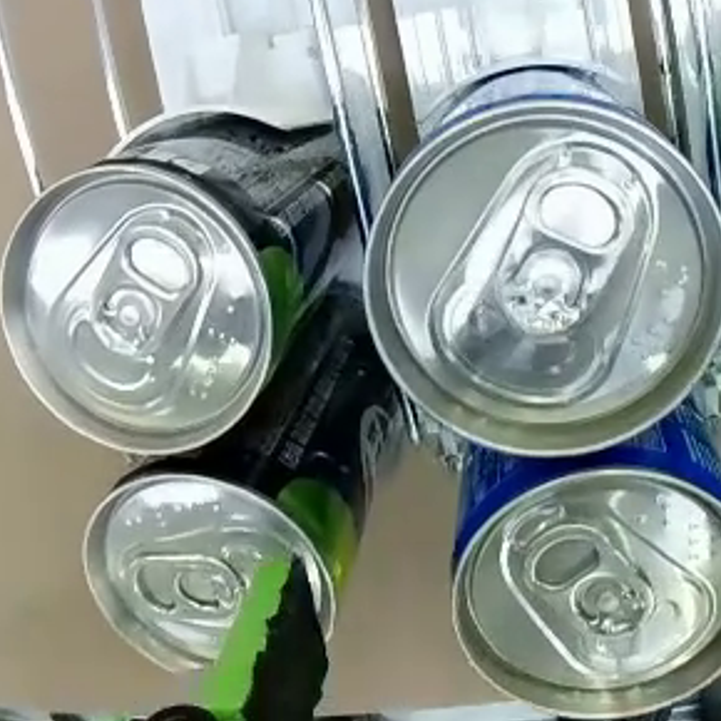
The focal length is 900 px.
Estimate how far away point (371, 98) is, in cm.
25.0
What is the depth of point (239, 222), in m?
0.14
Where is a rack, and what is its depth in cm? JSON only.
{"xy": [687, 3], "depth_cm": 23.9}
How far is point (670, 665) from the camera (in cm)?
14.5
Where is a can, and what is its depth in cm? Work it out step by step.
Pixel: (550, 277)
Edges: (425, 143), (667, 410)
Size in pixels = √((667 - 425)² + (410 - 143)²) = 360 px
Actual size ≈ 5.1 cm
Depth = focal length × actual size / size in pixels = 900 × 5.1 / 360 = 12.8 cm
